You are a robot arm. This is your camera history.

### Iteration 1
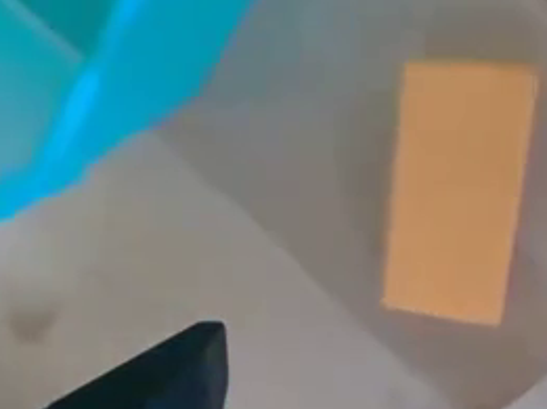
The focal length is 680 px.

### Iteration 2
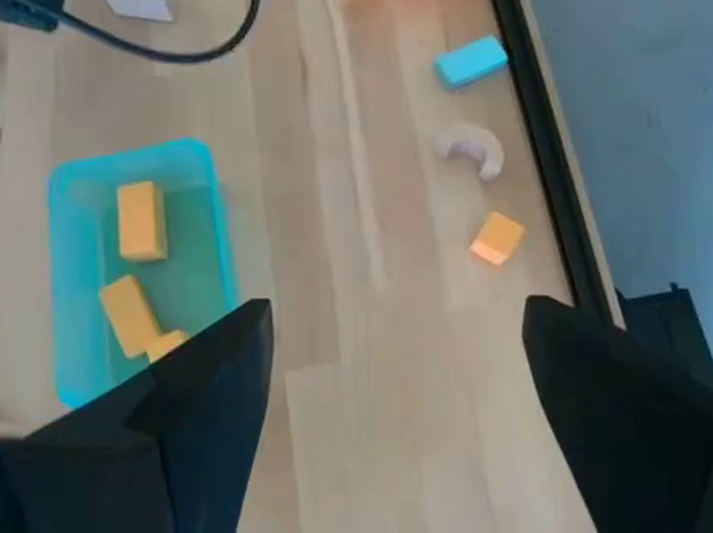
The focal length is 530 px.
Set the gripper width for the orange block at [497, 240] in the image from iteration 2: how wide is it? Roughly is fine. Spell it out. Three centimetres
